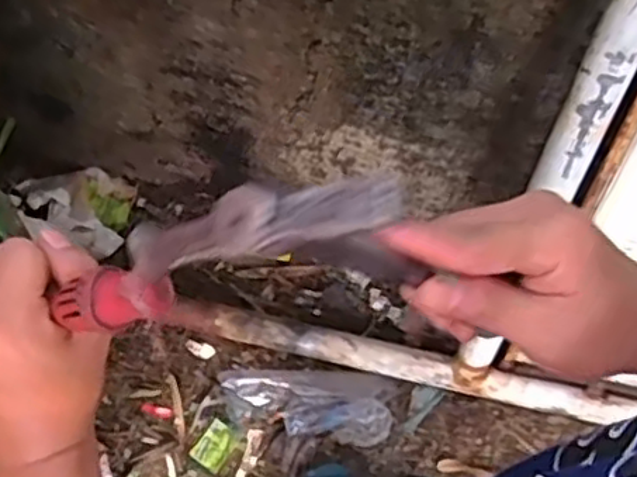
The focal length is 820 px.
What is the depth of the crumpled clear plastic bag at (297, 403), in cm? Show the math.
Opposite edges: (220, 387), (393, 416)
True size: about 31.1 cm
Apparent size = sqrt((393 - 220)^2 + (416 - 387)^2) = 175 px
Depth = focal length * true size / apparent size = 820 * 31.1 / 175 = 145.7 cm
